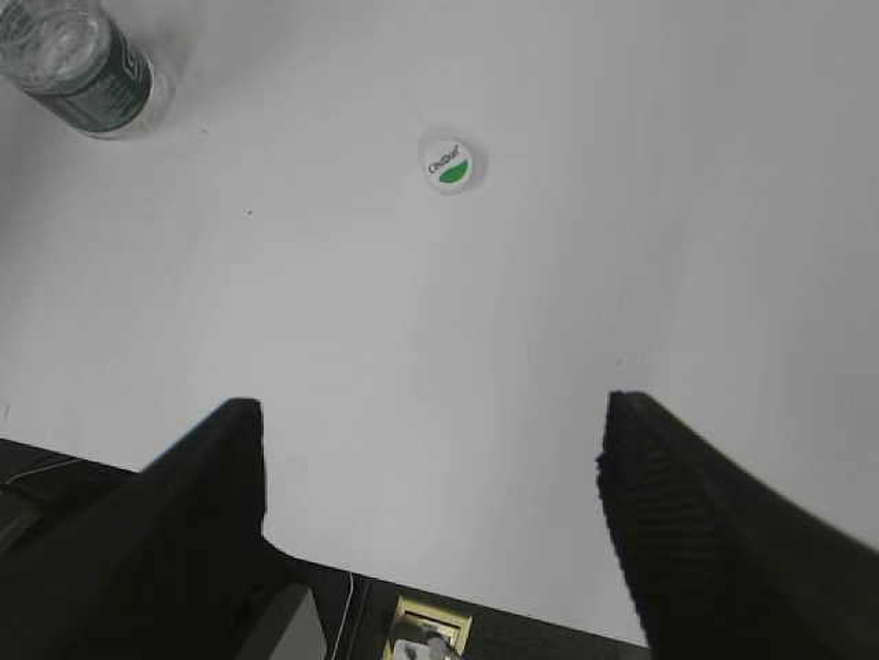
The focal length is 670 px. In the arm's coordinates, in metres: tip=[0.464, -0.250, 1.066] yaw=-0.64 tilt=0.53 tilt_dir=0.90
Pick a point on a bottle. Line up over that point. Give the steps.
Bottle: at (65, 54)
Where the gripper would land: (419, 397)
Gap right in the image ≈ -0.169 m
Gap up in the image ≈ 0.166 m
Image right, in the arm's axes = (cos(yaw), sin(yaw)) = (cos(-0.64), sin(-0.64)) = (0.802, -0.597)
Image up, in the arm's axes = (-sin(yaw), cos(yaw)) = (0.597, 0.802)
Move = gap right * image right + gap up * image up = -0.169 * (0.802, -0.597) + 0.166 * (0.597, 0.802) = (-0.036, 0.234) m
Goal = tip + move = (0.464, -0.250) + (-0.036, 0.234) = (0.428, -0.016) m
Distance to move = sqrt((-0.036)^2 + 0.234^2) = 0.237 m
Already lined up (within 0.02 m)? 0.237 >= 0.02, so no
